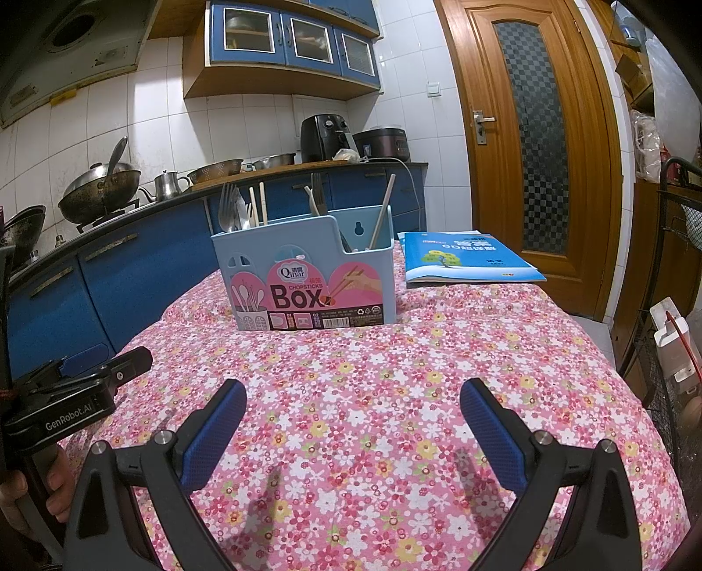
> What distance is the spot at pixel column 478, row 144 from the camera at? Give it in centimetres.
102.6
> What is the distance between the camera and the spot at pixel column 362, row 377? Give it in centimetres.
19.6
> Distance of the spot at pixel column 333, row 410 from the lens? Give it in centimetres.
17.0
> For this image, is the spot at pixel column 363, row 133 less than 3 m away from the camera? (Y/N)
Y
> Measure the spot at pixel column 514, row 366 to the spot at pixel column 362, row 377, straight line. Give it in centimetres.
11.7
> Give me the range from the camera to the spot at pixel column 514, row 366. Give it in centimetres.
17.2
